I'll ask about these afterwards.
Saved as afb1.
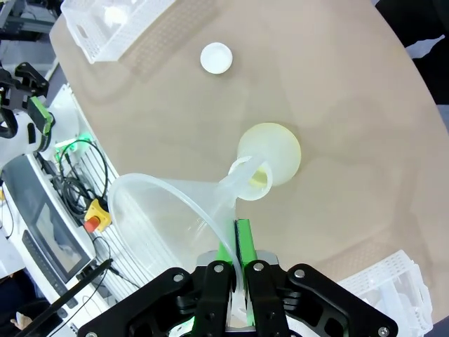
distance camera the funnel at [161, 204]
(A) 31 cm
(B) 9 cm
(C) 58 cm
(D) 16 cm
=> D
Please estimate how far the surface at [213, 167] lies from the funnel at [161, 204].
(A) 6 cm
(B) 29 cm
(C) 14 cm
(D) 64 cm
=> B
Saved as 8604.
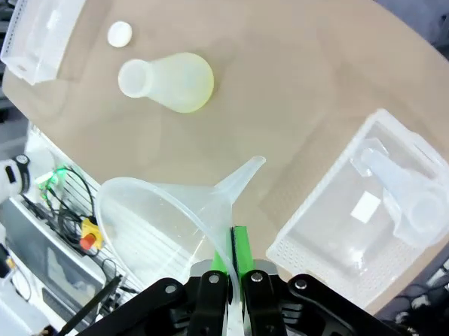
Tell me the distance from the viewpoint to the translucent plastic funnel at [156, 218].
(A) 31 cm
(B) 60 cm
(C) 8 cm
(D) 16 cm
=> D
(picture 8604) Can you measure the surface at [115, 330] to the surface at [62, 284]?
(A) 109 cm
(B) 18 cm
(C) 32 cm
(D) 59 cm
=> A
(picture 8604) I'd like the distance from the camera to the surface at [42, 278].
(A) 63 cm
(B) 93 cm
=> B
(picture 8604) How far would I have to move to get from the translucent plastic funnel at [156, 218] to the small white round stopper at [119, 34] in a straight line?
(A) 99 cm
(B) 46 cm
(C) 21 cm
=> B
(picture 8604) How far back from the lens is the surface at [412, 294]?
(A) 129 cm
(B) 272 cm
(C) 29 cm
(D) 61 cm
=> A
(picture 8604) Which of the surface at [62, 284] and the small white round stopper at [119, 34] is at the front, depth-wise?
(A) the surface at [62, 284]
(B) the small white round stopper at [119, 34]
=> B
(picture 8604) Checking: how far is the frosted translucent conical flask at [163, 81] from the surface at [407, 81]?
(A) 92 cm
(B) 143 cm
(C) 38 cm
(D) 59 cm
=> C
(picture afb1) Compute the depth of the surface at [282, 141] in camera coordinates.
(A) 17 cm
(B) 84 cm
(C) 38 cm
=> C
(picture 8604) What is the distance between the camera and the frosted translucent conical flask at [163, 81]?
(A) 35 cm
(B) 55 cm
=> A
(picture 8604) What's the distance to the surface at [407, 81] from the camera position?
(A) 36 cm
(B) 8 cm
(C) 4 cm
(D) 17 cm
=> A
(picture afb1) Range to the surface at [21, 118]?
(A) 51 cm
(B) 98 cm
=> A
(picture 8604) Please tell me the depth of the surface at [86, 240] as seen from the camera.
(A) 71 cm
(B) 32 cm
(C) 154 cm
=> A
